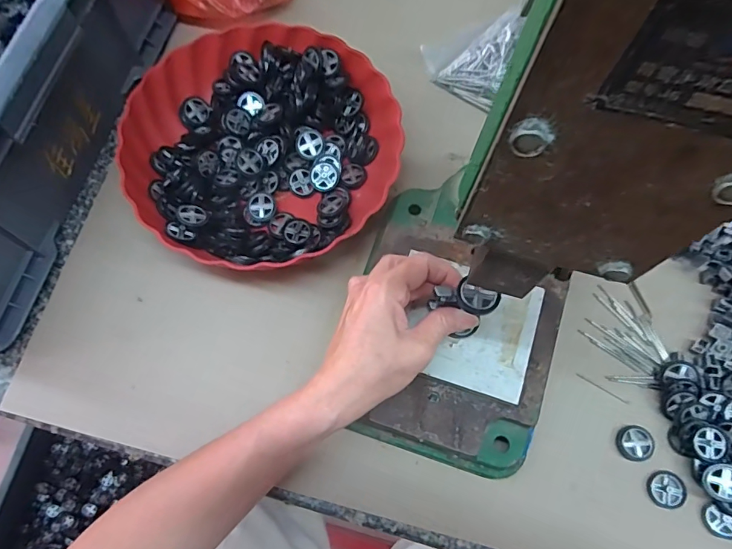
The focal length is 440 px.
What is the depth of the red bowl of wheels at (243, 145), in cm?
40.8
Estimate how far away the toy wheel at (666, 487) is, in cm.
34.6
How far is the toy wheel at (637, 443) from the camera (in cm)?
35.3
